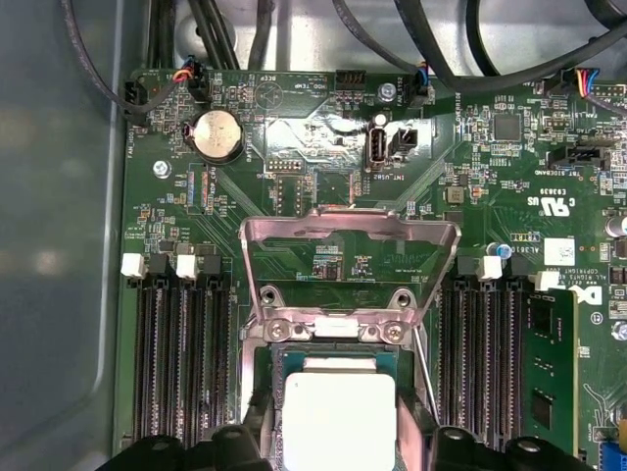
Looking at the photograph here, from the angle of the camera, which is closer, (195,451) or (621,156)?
(195,451)

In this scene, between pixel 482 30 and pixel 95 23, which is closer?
pixel 95 23

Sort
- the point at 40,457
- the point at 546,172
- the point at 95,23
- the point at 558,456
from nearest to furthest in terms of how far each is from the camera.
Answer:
the point at 558,456 < the point at 40,457 < the point at 95,23 < the point at 546,172

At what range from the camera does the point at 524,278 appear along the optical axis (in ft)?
0.502

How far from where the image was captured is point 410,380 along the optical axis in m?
0.159

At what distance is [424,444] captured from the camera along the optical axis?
111mm

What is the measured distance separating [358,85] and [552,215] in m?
0.100

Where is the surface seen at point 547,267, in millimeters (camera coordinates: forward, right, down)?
(164, 100, 11)

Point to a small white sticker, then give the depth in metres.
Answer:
[558,250], 0.164 metres

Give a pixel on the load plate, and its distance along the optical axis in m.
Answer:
(350, 236), 0.164 m

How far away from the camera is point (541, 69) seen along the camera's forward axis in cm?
15.8

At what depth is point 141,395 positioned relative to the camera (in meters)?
0.157

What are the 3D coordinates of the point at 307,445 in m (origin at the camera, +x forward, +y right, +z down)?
(0.142, -0.002, 0.076)

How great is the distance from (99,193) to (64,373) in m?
0.067

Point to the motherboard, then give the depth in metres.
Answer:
[323, 187], 0.164 metres

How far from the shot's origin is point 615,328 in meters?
0.162

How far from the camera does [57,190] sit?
0.414 feet

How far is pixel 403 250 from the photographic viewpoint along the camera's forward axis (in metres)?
0.163

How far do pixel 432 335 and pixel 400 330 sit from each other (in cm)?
1.5
